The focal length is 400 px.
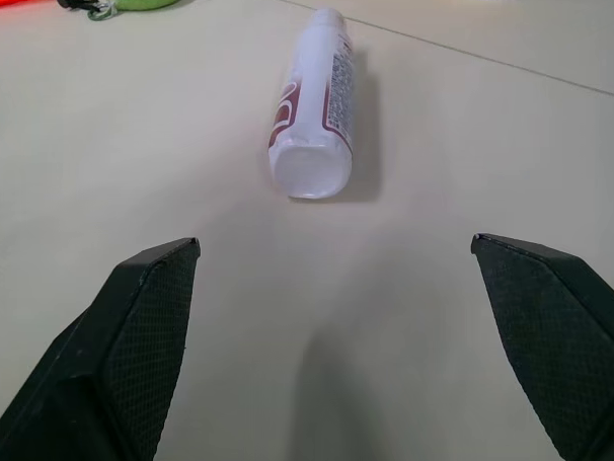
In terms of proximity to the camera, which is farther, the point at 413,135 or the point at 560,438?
the point at 413,135

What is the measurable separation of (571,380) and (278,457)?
0.262 ft

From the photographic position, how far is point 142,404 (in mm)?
65

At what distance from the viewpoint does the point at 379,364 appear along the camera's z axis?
0.423 feet

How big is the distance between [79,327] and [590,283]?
8.5cm

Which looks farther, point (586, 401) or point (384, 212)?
point (384, 212)

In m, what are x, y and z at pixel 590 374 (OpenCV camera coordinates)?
(0.044, 0.022, 0.063)

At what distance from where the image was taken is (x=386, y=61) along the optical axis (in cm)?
27.1

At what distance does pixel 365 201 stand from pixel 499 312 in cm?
10.2

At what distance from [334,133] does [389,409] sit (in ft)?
0.353

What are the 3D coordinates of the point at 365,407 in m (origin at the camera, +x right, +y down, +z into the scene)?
(0.018, 0.054, 0.121)

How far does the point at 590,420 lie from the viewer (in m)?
0.062

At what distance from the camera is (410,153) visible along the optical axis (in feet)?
0.676

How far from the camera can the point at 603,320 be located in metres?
0.062

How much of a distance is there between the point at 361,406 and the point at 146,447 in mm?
73

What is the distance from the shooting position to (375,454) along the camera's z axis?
0.370 ft

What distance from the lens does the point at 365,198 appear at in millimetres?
187

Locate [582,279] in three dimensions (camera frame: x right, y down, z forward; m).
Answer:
(0.048, 0.008, 0.070)

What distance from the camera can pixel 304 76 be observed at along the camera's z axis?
19.2 cm

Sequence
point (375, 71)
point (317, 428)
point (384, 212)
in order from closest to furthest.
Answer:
point (317, 428) < point (384, 212) < point (375, 71)

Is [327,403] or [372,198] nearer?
[327,403]

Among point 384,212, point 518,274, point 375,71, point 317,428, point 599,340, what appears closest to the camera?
point 599,340

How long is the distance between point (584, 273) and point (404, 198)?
0.116 m
